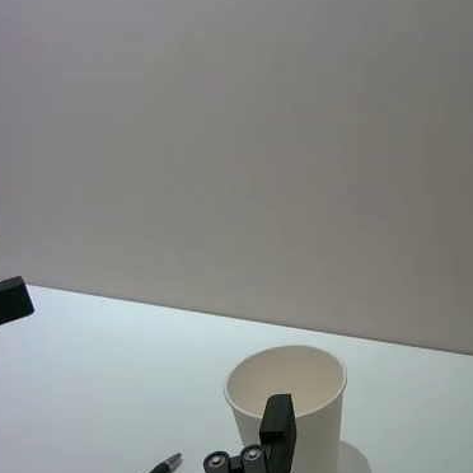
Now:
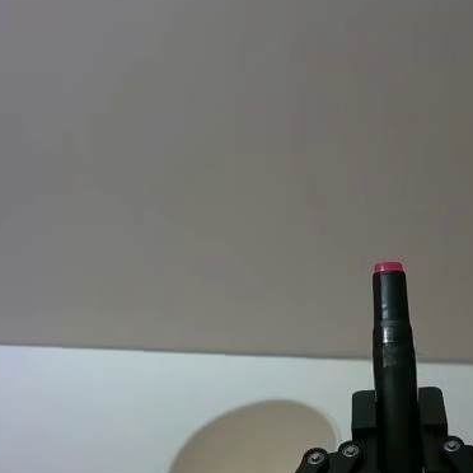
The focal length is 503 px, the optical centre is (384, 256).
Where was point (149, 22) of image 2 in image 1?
[241, 52]
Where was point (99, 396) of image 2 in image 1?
[157, 337]
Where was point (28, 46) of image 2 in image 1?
[145, 58]
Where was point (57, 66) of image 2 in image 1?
[165, 75]
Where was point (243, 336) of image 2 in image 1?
[275, 306]
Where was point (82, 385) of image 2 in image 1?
[143, 328]
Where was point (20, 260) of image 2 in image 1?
[106, 221]
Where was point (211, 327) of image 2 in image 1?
[251, 295]
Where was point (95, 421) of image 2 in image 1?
[154, 356]
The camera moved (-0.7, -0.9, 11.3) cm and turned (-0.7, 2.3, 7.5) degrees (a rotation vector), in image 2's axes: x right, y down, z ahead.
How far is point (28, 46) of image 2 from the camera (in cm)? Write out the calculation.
Match in image 1: (145, 58)
Lens distortion: too large to triangulate
Depth by eye ≈ 43.7 cm
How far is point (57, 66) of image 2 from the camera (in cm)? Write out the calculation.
Match in image 1: (165, 75)
Lens distortion: small
Corrected for the turn = (165, 75) rotated by (0.7, -2.3, -7.5) degrees = (117, 97)
Disparity in x = 117 - 57 = 60 px
Pixels from centre = 117 - 384 = -267 px
Depth = (focal length × move right - pixels from centre × move ahead) / disparity = (503 × (-0.7) - (-267) × 11.3) / 60 = (-352.1 - (-3017.1)) / 60 = 2665 / 60 = 44.4 cm
